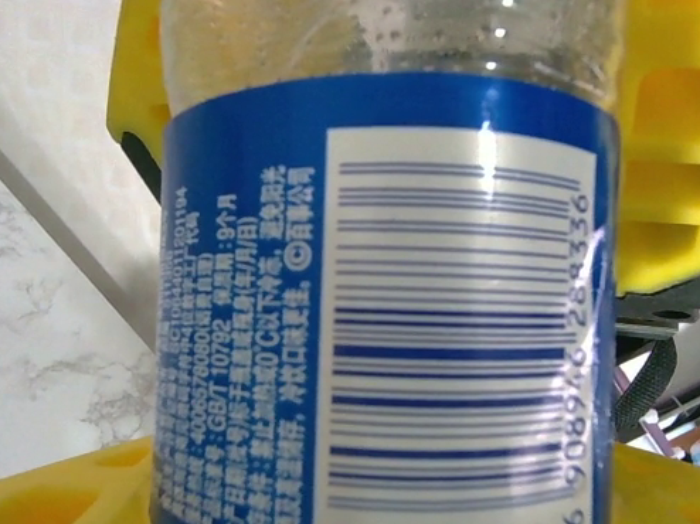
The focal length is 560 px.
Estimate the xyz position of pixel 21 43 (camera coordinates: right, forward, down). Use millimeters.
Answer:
(-354, 623, -236)

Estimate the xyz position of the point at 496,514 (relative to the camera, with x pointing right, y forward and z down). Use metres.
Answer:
(0.013, 0.048, 0.023)

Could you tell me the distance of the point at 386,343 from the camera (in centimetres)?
4.9

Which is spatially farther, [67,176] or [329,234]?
[67,176]

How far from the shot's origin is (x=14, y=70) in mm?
632

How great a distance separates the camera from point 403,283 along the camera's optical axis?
5.0 cm

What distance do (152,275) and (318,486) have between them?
2.243 ft

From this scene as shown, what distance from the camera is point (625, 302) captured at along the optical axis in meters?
0.086

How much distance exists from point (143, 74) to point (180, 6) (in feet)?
0.065

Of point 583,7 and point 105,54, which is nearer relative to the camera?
point 583,7

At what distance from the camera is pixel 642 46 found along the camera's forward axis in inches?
2.17

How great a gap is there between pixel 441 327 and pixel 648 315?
59 mm

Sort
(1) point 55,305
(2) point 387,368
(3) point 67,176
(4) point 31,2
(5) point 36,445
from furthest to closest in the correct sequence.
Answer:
(3) point 67,176
(4) point 31,2
(1) point 55,305
(5) point 36,445
(2) point 387,368

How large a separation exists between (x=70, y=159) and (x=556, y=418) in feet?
2.321

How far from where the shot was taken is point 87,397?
0.529 metres

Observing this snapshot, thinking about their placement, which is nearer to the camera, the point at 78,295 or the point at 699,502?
the point at 699,502

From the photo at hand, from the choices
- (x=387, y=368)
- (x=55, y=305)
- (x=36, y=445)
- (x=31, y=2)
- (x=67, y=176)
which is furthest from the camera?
(x=67, y=176)

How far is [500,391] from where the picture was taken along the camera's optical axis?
0.164ft

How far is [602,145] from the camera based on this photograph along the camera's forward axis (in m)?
0.056

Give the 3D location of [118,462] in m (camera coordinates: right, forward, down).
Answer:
(-0.034, 0.080, 0.029)

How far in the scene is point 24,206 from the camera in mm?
631

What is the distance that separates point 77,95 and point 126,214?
0.139 metres

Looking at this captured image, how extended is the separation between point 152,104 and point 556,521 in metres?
0.076
